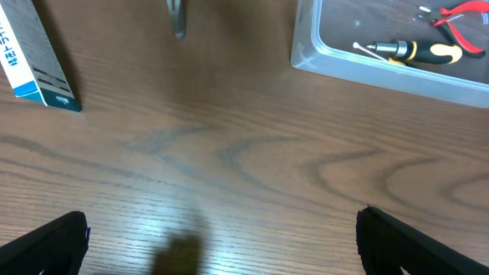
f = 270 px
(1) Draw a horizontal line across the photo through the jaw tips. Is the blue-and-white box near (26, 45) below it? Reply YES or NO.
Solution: NO
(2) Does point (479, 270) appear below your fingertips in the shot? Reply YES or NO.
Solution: YES
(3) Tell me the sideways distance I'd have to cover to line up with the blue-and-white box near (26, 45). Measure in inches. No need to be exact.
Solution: left 7
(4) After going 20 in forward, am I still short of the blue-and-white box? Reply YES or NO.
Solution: NO
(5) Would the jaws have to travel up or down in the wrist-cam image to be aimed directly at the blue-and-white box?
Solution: up
